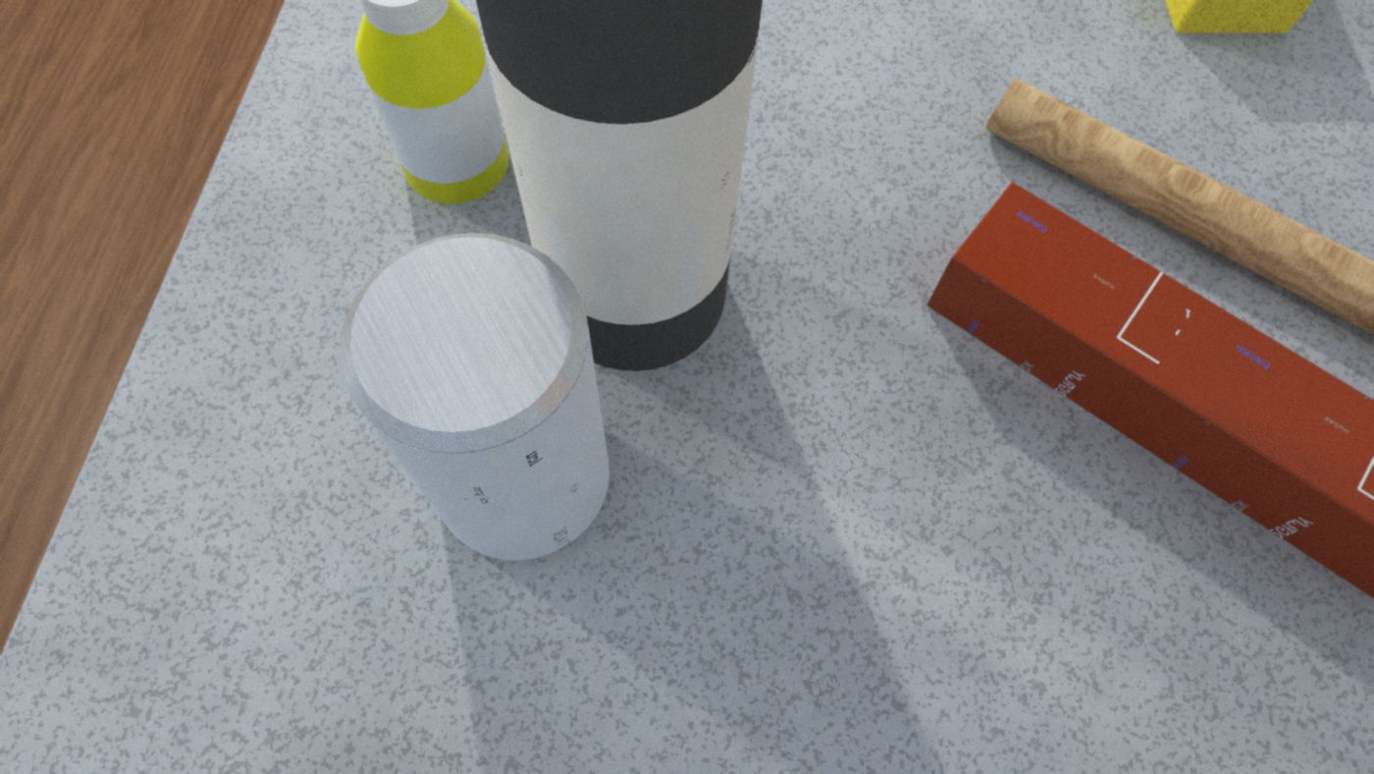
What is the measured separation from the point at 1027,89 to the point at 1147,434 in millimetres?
159

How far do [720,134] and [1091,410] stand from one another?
0.203m

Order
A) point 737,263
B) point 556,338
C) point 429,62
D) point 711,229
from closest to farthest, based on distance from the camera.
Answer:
point 556,338
point 711,229
point 429,62
point 737,263

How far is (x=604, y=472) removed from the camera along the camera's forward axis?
1.102 ft

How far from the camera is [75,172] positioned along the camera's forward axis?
1.479m

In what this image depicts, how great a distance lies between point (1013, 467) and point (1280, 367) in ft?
0.328

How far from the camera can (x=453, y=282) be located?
255 millimetres

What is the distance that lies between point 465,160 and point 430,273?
0.148m

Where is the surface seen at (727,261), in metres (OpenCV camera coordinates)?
(0.015, -0.047, 0.352)

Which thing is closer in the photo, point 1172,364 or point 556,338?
point 556,338

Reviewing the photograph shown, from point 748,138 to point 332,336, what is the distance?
0.661ft

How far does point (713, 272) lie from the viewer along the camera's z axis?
338 millimetres

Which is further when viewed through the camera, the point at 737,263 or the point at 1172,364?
the point at 737,263

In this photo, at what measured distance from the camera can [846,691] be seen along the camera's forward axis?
0.331 meters

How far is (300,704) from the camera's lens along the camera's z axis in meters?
0.325

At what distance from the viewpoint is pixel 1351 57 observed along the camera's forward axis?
459 mm

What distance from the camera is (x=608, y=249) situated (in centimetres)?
29.8

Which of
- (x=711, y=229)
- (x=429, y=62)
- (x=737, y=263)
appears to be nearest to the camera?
(x=711, y=229)

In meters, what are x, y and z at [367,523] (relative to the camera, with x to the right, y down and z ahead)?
(-0.119, 0.051, 0.352)

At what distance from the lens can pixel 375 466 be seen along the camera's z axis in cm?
36.1

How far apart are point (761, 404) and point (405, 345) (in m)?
0.166

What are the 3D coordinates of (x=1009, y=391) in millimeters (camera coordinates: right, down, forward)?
(130, 2, 380)
